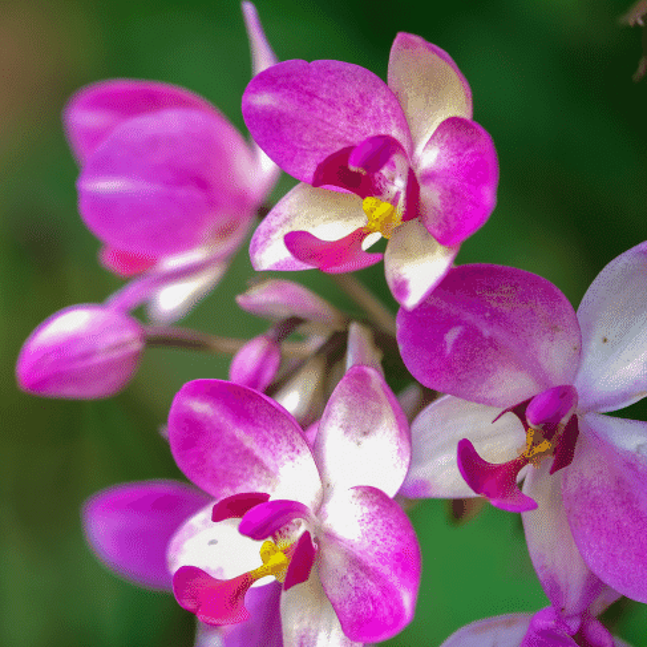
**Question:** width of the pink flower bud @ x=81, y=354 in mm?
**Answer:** 13

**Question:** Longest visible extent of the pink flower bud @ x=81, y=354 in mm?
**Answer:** 19

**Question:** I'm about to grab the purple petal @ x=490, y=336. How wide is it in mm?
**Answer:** 15

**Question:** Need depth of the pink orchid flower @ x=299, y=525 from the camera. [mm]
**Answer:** 143

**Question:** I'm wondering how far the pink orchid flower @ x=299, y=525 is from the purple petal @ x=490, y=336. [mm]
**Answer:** 30

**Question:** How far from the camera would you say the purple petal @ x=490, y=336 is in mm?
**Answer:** 136

